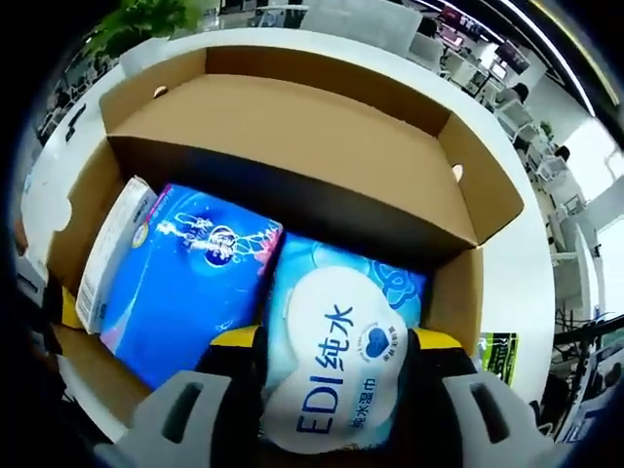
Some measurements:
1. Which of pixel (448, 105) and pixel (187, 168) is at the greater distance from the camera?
pixel (448, 105)
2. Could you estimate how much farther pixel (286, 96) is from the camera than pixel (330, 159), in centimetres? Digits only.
3.8
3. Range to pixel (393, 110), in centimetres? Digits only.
17.2
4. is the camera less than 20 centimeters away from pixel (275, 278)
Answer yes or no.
Yes.
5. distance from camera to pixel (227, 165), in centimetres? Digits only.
9.4
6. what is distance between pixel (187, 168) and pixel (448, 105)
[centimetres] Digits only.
56.0
